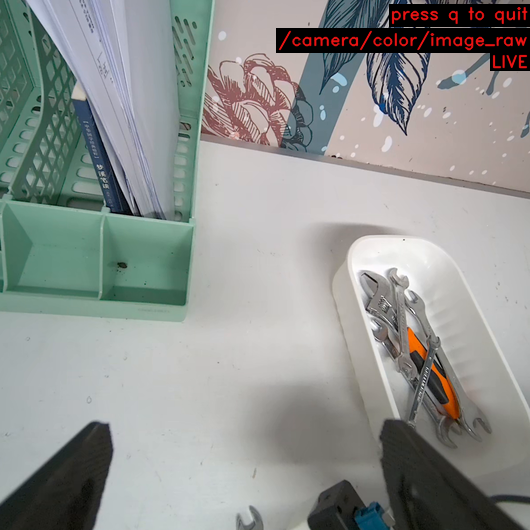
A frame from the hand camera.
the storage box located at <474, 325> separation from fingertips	15 in
